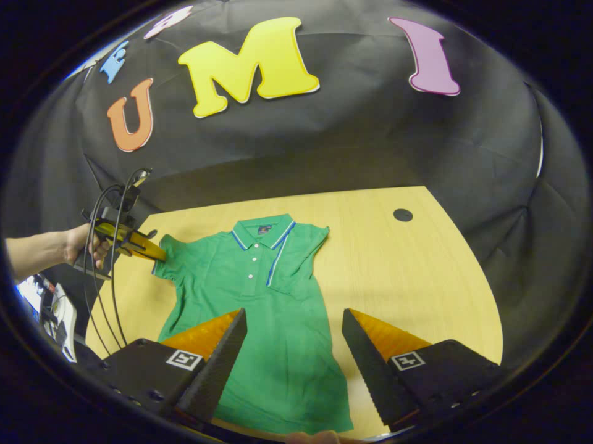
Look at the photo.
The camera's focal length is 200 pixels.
[request] Let me know the depth of pixel x=416, y=265. No need to be exact.
[reply] 35 centimeters
[request] distance from camera to pixel x=197, y=182? No need to be exact.
[reply] 58 centimeters
[request] Depth reading at pixel x=430, y=285? No need to be exact.
[reply] 30 centimeters
